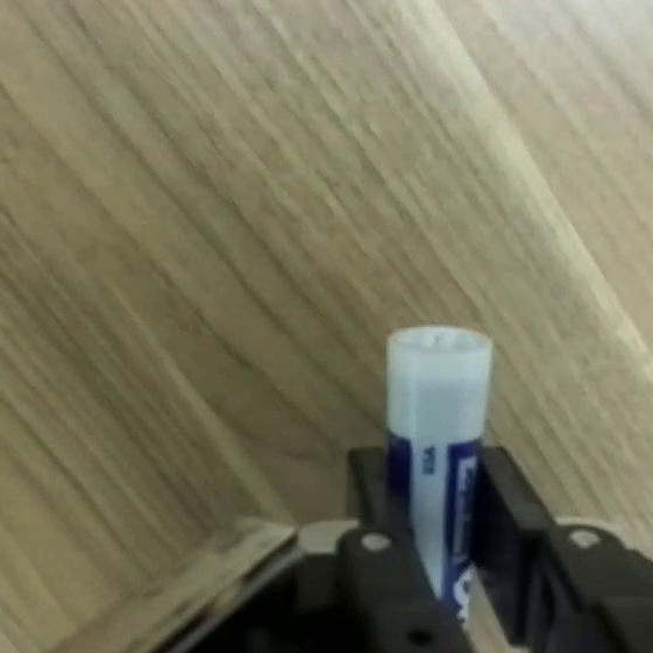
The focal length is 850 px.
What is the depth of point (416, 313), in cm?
22.5
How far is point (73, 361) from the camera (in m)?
0.243
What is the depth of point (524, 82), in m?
0.200
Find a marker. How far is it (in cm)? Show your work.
Location: (437, 353)
Edges: (386, 472), (477, 474)
Size in pixels = sqrt((477 - 386)**2 + (474 - 472)**2) = 91 px
True size ~ 1.7 cm
Distance = focal length * true size / size in pixels = 850 * 1.7 / 91 = 15.9 cm
